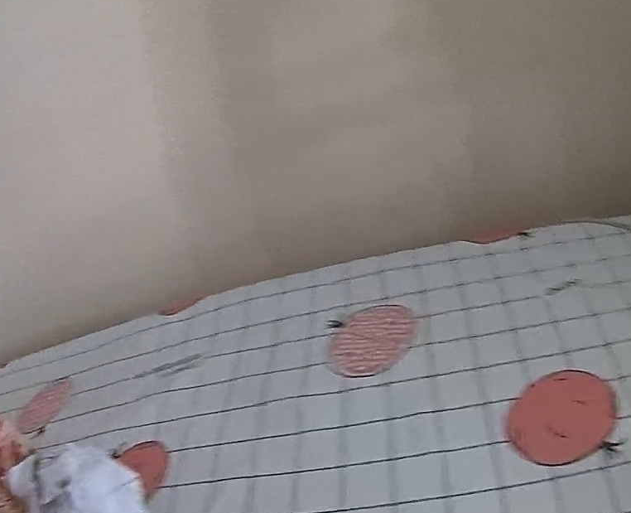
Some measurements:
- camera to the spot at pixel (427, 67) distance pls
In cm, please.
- 41.5 cm
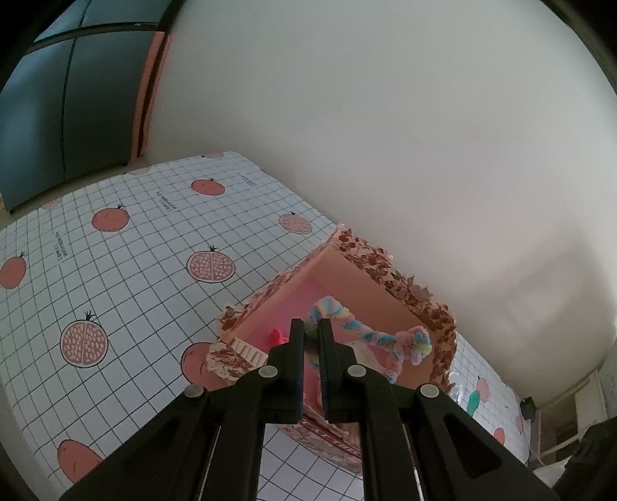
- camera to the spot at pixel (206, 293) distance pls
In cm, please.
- 29.7 cm
